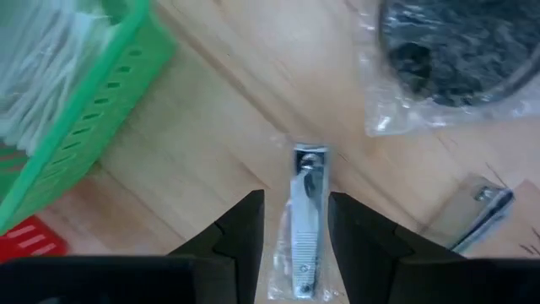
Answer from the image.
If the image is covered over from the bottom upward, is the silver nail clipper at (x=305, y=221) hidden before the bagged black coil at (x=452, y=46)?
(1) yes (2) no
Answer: 1
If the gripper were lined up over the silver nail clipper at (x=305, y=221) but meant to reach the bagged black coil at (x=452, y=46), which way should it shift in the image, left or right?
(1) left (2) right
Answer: 2
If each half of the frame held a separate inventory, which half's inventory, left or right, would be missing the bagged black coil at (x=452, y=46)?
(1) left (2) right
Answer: 1
